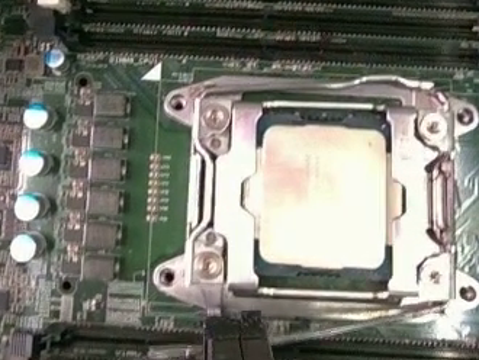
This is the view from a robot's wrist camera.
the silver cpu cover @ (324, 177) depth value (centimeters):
17.8
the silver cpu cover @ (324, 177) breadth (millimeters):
83
